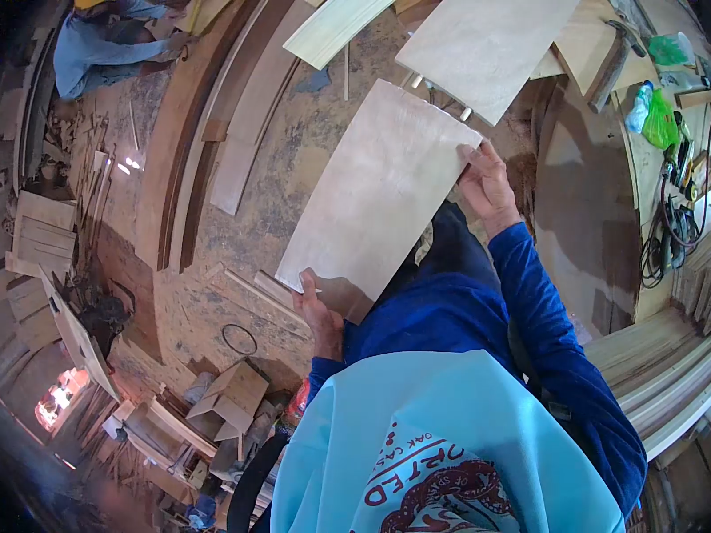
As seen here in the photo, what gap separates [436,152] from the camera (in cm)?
40.1

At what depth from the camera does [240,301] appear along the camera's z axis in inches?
68.32

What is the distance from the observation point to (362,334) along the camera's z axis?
499 millimetres

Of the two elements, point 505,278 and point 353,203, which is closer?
point 505,278

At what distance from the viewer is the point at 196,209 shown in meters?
1.44

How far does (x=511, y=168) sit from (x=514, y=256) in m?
1.04

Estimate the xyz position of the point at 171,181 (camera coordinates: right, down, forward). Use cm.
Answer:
(-103.2, -46.3, 121.0)

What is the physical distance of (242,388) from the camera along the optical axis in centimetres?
161.6

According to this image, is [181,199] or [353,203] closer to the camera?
[353,203]

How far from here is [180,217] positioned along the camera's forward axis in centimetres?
138.1

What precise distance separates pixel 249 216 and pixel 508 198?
1.38 m

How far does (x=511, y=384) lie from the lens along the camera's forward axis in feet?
0.56

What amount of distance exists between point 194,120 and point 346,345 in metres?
1.39

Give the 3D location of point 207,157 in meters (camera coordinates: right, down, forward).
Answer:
(-0.838, -0.607, 1.283)

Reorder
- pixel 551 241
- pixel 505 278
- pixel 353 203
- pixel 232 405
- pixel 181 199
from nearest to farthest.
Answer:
1. pixel 505 278
2. pixel 353 203
3. pixel 551 241
4. pixel 181 199
5. pixel 232 405

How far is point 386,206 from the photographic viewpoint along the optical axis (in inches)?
17.68

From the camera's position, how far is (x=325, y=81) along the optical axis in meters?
1.08

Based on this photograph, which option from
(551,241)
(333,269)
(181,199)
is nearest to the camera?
(333,269)

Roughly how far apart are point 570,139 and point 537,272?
0.68 metres

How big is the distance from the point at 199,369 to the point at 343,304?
247.8 cm

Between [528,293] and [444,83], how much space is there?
35.3cm

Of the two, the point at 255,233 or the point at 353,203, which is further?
the point at 255,233

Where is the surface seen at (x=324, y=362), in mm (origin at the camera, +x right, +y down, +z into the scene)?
(-58, 176, 478)
